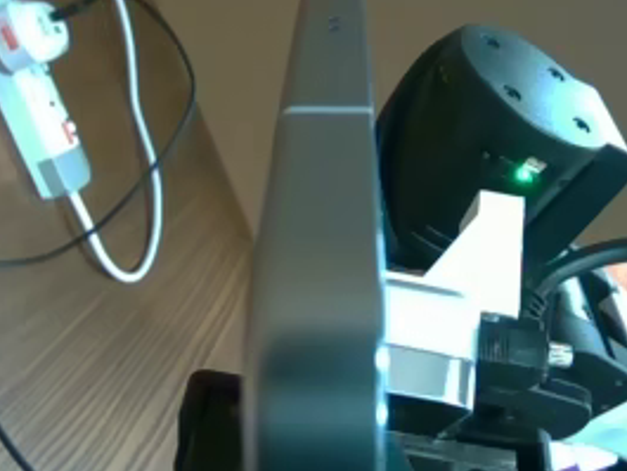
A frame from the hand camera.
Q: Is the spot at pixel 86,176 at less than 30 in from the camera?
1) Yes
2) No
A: 1
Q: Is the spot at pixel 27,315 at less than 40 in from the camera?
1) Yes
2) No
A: 1
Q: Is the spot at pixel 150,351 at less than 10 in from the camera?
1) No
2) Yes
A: 1
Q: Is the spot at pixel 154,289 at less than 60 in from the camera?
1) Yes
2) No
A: 1
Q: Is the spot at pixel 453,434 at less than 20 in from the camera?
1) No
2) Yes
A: 2
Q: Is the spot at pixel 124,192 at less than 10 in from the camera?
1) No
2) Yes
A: 1
